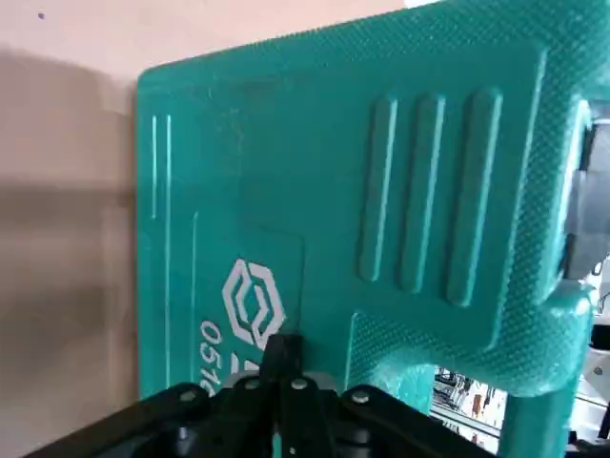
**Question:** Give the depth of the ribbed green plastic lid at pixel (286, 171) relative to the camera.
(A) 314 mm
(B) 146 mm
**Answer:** B

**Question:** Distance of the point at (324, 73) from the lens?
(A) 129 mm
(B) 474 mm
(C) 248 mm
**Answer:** A

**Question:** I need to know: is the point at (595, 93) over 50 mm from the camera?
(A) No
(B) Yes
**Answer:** B

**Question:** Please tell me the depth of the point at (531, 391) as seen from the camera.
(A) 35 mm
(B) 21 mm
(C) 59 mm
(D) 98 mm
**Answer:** D

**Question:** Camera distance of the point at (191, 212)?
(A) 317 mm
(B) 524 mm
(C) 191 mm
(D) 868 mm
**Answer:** C

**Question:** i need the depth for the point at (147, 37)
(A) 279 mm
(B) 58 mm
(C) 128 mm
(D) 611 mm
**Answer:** A

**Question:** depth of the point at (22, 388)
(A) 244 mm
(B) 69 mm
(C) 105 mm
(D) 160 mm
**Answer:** A

